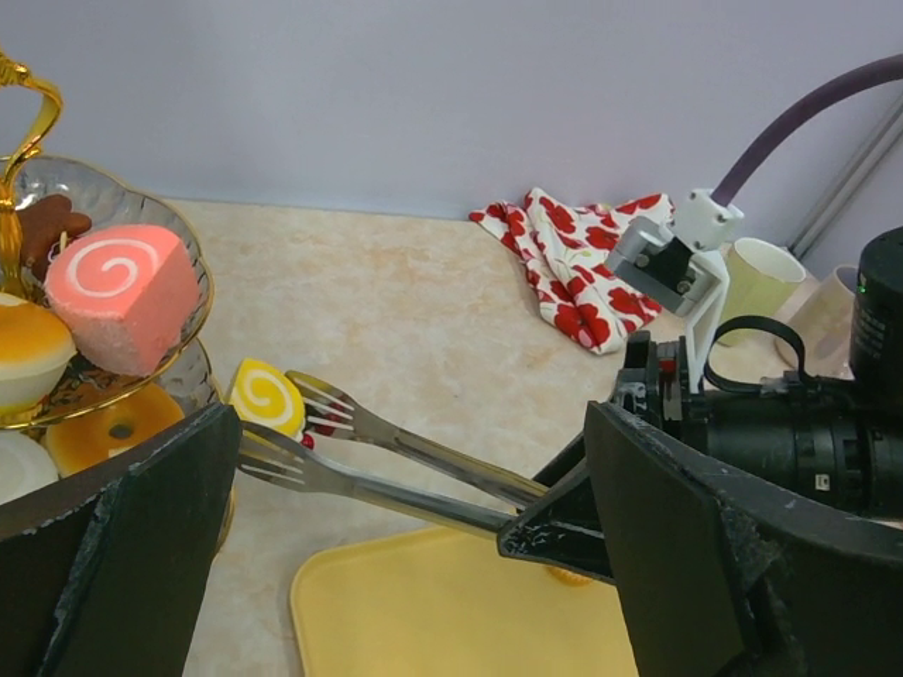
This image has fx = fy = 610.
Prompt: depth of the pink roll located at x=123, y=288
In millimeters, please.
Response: 235 millimeters.

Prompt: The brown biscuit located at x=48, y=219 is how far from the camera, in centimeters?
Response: 26.7 centimeters.

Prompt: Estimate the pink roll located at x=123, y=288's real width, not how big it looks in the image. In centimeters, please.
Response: 5.8 centimeters.

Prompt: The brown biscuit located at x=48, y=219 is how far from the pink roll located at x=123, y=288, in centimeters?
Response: 6.7 centimeters.

